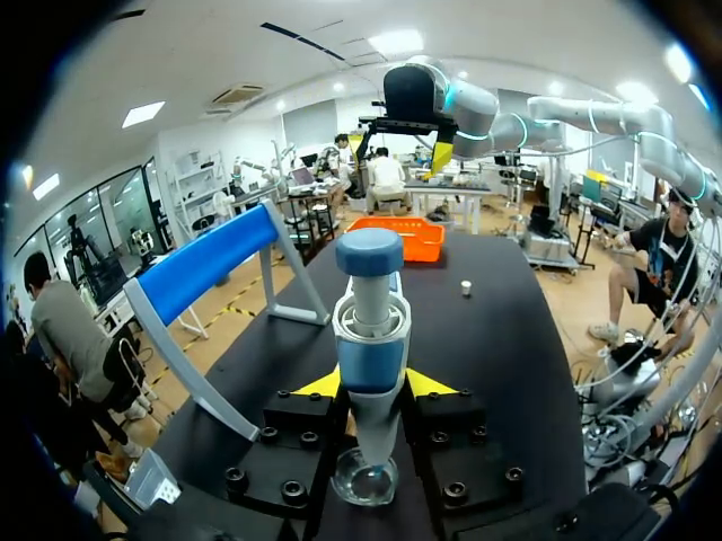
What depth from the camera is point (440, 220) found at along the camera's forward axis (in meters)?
2.577

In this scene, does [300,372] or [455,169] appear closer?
[300,372]

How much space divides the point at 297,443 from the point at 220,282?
277.8 centimetres

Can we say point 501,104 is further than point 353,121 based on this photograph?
No

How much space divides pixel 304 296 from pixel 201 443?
0.433 metres

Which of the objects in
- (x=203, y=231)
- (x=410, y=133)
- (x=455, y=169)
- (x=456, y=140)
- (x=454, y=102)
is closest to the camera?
(x=410, y=133)

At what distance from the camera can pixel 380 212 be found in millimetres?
3745

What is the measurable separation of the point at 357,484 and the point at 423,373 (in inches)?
8.30

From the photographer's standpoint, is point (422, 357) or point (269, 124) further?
point (269, 124)

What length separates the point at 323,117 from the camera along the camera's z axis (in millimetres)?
4792

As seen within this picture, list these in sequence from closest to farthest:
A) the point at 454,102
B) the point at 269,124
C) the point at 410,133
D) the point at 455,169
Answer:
the point at 410,133 < the point at 454,102 < the point at 455,169 < the point at 269,124

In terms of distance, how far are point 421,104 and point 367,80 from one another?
4708mm

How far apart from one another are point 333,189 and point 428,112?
2.042 m

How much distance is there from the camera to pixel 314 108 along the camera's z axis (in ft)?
15.389

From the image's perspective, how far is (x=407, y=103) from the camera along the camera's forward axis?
0.255 metres

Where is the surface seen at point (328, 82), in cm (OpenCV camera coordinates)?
(-79.9, -361.1, 316.0)

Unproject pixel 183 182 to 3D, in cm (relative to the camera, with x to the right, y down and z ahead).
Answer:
(-350.3, -185.5, 309.7)

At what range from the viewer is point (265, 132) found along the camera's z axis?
4686 mm

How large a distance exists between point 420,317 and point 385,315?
43.0 centimetres

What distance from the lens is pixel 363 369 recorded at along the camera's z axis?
3.22 inches

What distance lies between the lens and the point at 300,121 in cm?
494.2

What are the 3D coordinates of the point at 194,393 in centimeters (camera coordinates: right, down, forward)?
(-31.8, 20.0, 30.5)

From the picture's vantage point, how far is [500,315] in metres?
0.466
